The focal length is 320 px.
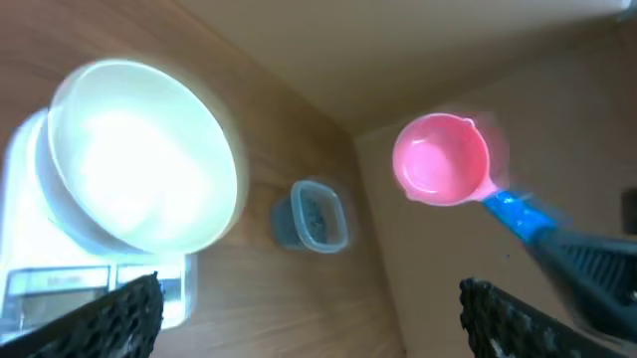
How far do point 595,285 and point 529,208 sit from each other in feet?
0.209

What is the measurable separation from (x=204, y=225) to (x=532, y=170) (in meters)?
0.830

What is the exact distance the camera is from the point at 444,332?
2.790 feet

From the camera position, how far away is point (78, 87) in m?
0.232

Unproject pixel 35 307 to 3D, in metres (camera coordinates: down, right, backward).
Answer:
(0.091, -0.201, -0.226)

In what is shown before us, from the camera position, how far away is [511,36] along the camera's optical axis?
29.39 inches

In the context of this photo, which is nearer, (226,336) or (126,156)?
(126,156)

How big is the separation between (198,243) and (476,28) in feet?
2.398

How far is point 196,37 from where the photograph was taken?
1.726ft

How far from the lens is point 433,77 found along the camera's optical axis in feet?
2.775

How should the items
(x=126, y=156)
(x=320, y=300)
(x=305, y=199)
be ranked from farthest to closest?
(x=320, y=300) → (x=305, y=199) → (x=126, y=156)

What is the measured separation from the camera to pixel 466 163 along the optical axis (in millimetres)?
265

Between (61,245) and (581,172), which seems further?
(581,172)

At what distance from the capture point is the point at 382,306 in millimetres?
842

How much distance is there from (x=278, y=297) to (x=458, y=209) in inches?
23.91

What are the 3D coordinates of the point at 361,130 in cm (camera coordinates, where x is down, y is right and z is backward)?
(-16.0, 13.7, -105.1)

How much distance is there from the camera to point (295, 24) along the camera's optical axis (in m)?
0.600

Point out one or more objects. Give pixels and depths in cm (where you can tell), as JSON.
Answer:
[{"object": "scoop", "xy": [441, 159], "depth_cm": 27.4}, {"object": "clear tub", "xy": [311, 214]}]
